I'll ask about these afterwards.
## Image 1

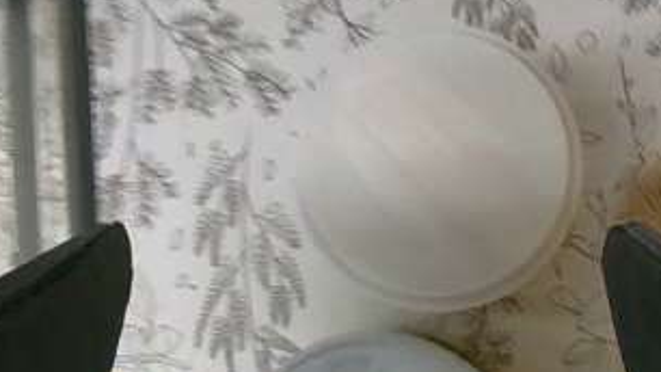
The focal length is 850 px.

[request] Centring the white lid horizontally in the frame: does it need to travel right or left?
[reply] left
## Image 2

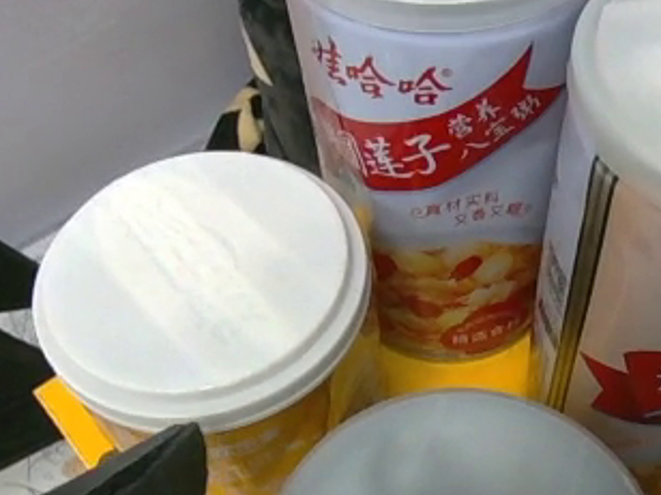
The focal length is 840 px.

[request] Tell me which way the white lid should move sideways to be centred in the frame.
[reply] right
